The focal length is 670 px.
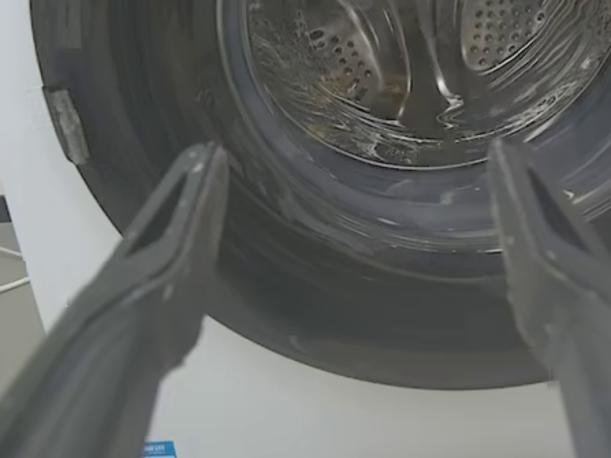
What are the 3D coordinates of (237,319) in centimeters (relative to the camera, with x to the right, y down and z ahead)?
(-4.5, 5.9, 46.6)

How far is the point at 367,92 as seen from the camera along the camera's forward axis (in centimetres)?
46.7

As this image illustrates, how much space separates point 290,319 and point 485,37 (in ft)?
0.770

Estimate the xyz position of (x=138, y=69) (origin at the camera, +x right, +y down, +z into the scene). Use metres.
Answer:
(-0.096, -0.092, 0.387)

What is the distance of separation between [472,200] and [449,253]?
5.2cm

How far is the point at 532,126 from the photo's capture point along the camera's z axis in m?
0.473

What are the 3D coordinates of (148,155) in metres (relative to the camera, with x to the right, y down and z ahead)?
(-0.094, -0.045, 0.412)

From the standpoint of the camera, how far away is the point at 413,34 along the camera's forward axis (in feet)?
1.452

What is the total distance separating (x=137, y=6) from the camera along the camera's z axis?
0.368 meters

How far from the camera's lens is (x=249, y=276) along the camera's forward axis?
0.449 metres

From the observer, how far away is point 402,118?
1.570 feet

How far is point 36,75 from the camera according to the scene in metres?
0.409

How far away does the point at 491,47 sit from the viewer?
44.9 centimetres

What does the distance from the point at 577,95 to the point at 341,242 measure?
0.660 ft

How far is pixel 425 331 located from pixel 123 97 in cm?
24.9

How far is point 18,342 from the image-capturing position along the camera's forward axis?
949mm
